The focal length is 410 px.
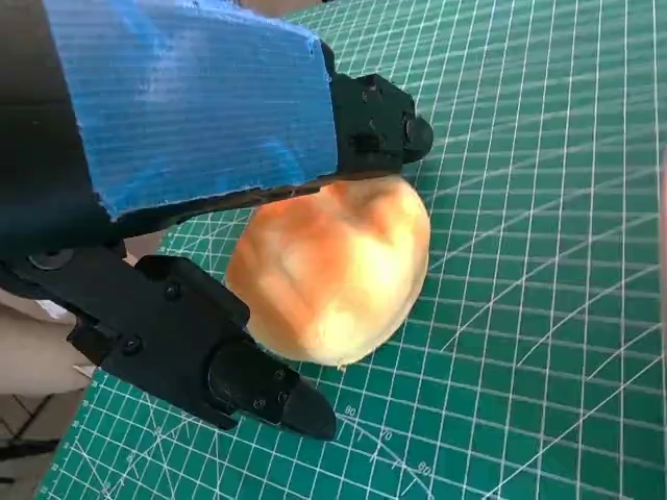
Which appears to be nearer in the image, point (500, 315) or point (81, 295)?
point (81, 295)

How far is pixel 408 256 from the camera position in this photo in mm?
133

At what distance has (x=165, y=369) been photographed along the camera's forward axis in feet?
0.27

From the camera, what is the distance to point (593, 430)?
11.6cm

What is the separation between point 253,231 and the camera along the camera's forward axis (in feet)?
0.47

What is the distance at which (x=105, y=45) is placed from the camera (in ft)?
0.17

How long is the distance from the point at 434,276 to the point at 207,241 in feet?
0.42

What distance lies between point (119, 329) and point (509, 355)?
0.381 feet

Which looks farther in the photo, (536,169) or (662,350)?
(536,169)

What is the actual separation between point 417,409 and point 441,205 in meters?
0.08

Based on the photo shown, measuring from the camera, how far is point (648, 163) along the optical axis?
146 mm

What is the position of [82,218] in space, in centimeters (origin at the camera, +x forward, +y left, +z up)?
(5.6, 3.5, 0.5)

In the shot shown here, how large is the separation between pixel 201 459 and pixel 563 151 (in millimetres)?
190

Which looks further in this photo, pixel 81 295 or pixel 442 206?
pixel 442 206

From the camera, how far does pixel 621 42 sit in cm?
17.7

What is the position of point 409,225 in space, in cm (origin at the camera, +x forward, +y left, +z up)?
(13.5, -2.5, 0.9)

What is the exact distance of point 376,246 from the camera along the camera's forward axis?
129mm

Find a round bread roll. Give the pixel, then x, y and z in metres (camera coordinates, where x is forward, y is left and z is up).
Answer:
(330,268), at (0.126, 0.000, -0.005)
